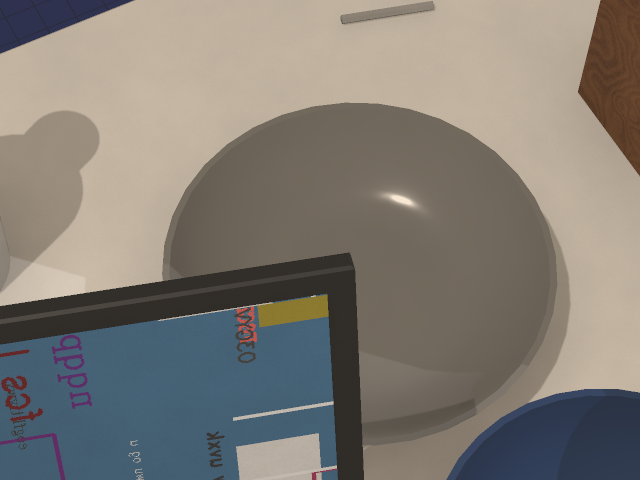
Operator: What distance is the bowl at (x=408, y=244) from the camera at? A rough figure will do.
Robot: About 78 centimetres
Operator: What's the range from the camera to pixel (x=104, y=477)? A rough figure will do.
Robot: About 56 centimetres
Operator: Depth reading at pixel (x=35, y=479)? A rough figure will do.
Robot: About 56 centimetres
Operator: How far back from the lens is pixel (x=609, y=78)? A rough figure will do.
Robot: About 79 centimetres
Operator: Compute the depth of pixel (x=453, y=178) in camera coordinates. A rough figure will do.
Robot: About 78 centimetres
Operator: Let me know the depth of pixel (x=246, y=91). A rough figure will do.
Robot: About 82 centimetres
